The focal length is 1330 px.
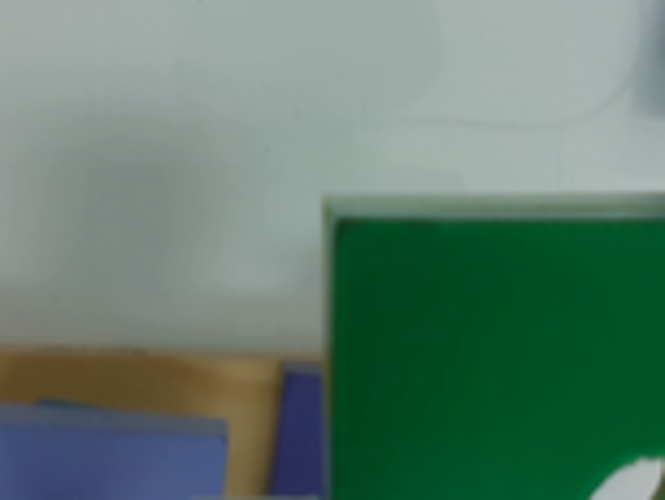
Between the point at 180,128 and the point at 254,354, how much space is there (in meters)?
0.070

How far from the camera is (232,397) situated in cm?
38.1

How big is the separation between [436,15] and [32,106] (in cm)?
12.2

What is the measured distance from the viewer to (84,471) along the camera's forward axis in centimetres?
30.8

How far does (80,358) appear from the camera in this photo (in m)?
0.384

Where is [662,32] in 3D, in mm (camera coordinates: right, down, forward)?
(98, -65, 398)

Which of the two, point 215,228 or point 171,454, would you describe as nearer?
point 171,454

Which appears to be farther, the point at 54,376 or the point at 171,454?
the point at 54,376

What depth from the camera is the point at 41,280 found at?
0.391 metres

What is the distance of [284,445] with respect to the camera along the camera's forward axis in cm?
36.3

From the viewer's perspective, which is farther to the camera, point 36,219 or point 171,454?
point 36,219

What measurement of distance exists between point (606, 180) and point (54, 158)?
164 millimetres

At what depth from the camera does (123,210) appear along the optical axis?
0.391 meters

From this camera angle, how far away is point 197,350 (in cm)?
39.4

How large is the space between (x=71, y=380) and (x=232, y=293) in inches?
2.08

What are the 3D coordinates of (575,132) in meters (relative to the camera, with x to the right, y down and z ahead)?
(0.073, -0.035, 0.399)

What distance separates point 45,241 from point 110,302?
0.086ft

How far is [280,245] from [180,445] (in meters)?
0.098

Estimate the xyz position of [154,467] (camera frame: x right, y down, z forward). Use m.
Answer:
(-0.041, 0.050, 0.310)

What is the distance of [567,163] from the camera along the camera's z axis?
1.310 feet

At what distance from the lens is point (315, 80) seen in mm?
392
